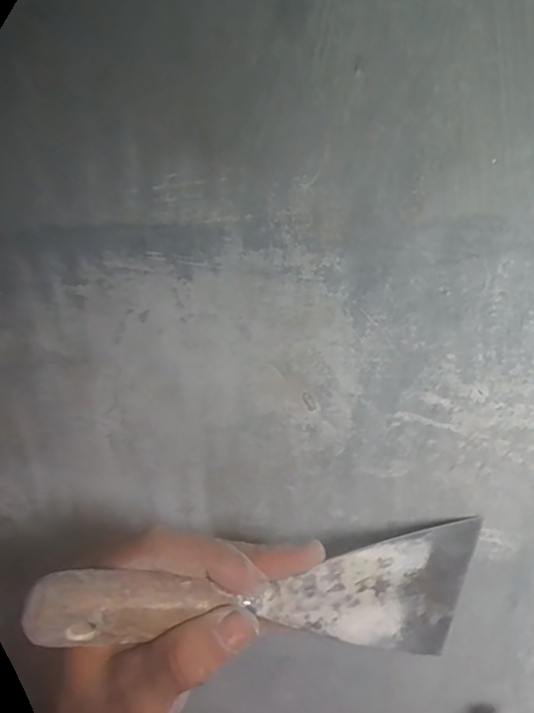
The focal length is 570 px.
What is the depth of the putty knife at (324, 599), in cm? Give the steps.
Opposite edges: (25, 636), (465, 579)
Real size across the line of sight ≈ 17.3 cm
Size in pixels = √((465 − 25)² + (636 − 579)²) = 444 px
Distance from the camera = focal length × real size ÷ size in pixels = 570 × 17.3 ÷ 444 = 22.2 cm
